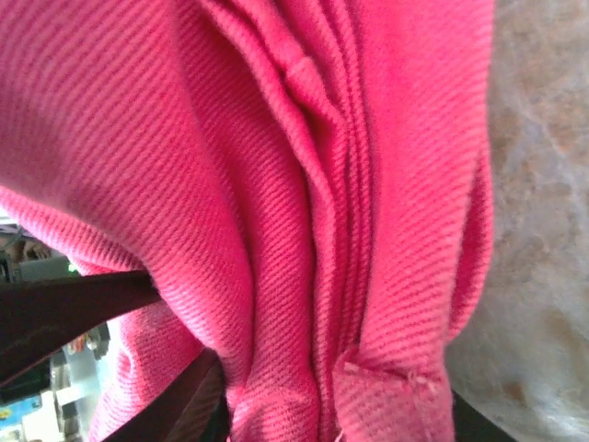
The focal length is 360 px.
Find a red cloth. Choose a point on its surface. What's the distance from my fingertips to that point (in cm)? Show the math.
Where the fingertips would meet: pixel (305, 354), depth ≈ 9.5 cm
Red cloth: pixel (281, 156), depth ≈ 7.4 cm
Ahead = object depth − fingertip depth = 7.4 − 9.5 = -2.1 cm
Right of the fingertips ≈ -0.5 cm
Down from the fingertips ≈ -4.8 cm
Total distance = √(ahead² + right² + down²) = √((-2.1)² + (-0.5)² + (-4.8)²) = 5.3 cm
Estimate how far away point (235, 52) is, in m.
0.07
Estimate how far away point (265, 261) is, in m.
0.08
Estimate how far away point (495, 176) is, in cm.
7.3
